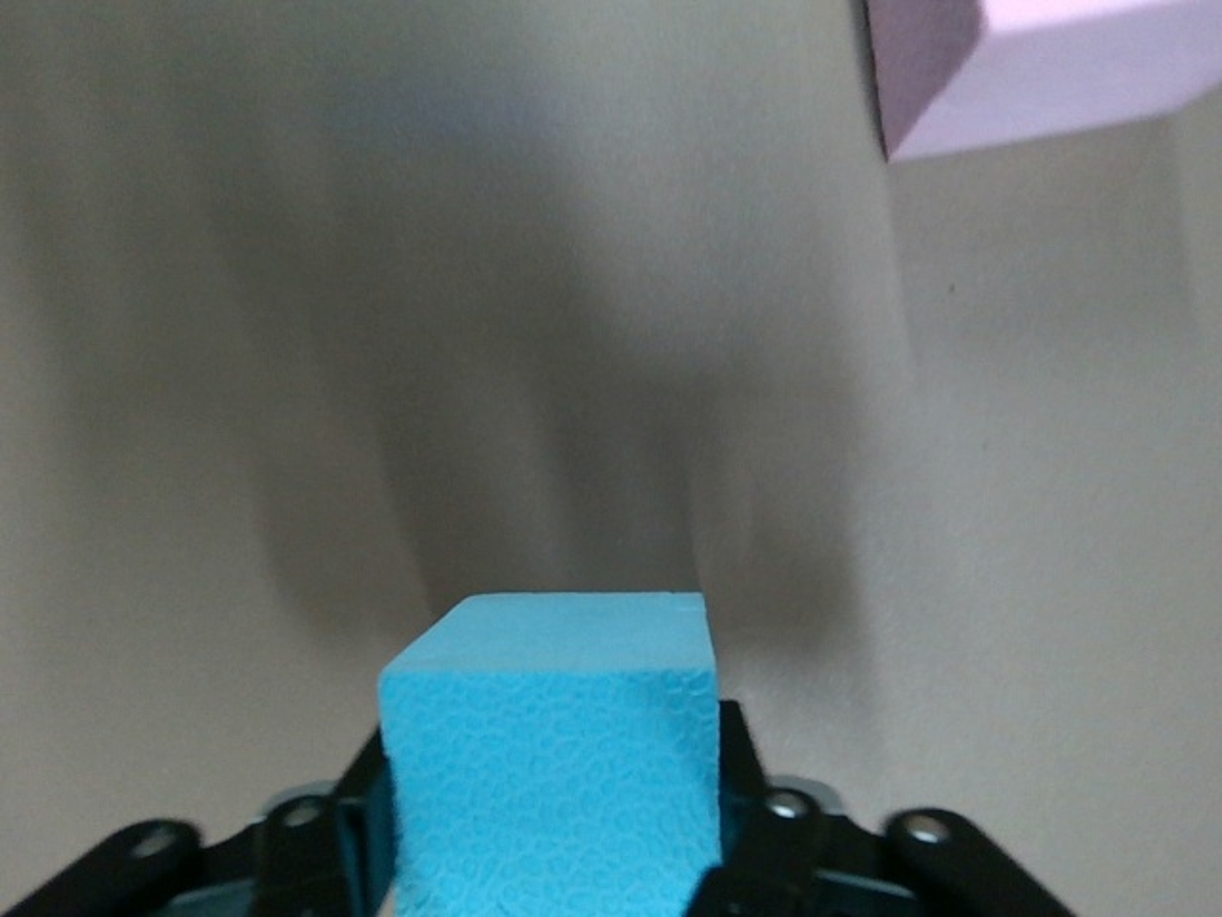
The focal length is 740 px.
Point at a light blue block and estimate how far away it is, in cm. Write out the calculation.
Position in the image: (548, 721)
Opposite edges: (388, 755), (716, 755)
Size in the image = 716 - 388 = 328 px
True size ≈ 5.8 cm
Depth = focal length · true size / size in the image = 740 · 5.8 / 328 = 13.1 cm
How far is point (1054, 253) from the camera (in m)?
0.168
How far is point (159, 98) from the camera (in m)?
0.185
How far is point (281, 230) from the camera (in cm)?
18.5
